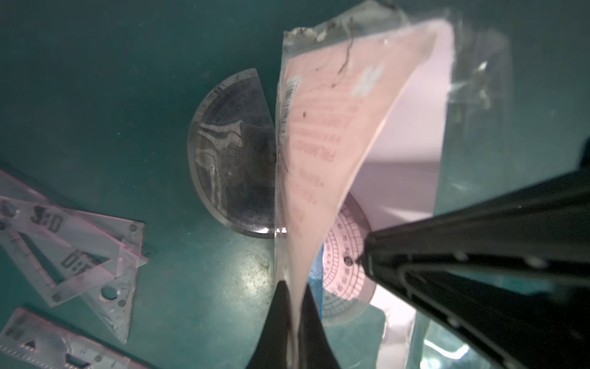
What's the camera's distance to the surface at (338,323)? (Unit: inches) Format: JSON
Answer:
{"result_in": 6.0}
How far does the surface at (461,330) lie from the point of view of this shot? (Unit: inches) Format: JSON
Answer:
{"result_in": 2.8}
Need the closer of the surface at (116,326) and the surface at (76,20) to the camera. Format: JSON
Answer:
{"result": "surface at (76,20)"}
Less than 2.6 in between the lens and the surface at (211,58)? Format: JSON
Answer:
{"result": false}
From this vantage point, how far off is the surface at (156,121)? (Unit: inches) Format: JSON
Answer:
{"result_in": 4.6}
